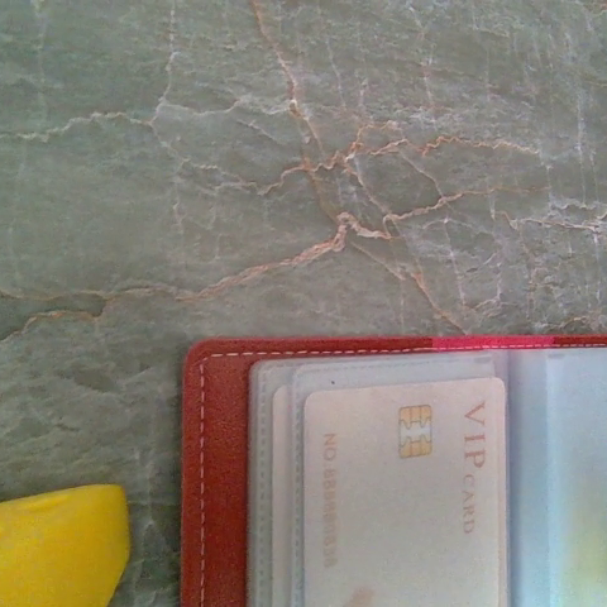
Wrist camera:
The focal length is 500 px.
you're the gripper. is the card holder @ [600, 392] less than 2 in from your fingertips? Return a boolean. false
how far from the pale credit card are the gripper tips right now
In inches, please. ~0.8 in
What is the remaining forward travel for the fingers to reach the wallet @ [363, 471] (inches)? ~0.4 in
